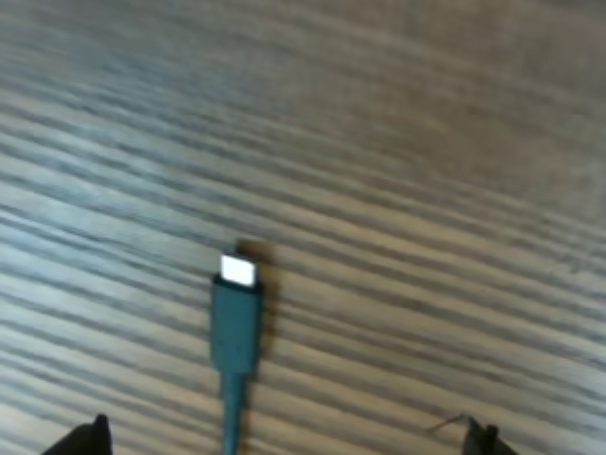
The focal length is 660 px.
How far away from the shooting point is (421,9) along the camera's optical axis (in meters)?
0.121

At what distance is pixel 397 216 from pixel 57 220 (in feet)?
0.265

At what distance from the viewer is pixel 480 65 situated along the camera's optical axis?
12.3 cm

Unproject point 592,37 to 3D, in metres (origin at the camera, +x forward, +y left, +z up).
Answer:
(0.118, -0.052, 0.034)

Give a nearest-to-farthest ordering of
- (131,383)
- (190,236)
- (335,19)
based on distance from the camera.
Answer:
1. (335,19)
2. (190,236)
3. (131,383)

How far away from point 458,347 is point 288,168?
0.186 ft

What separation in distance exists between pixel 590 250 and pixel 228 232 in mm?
77

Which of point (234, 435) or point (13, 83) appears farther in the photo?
point (234, 435)

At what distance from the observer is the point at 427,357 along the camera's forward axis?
0.153 metres

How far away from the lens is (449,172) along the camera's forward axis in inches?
5.24

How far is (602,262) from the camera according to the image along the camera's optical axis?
13.5 centimetres

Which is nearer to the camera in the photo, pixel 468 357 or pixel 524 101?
pixel 524 101

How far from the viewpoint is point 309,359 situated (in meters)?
0.159

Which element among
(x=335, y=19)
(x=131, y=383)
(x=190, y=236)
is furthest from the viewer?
(x=131, y=383)

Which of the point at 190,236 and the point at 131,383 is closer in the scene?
the point at 190,236

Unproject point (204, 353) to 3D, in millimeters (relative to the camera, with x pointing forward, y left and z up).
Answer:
(165, 25, -32)

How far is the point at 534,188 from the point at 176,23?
0.079 m

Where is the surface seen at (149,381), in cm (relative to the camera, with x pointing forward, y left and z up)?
(17.2, 4.0, -4.1)

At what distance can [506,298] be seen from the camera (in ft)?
0.469

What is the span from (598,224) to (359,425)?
2.97 inches

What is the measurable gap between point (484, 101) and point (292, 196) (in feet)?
0.144

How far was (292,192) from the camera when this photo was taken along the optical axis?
0.141 m

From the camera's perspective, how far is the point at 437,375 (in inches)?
6.09
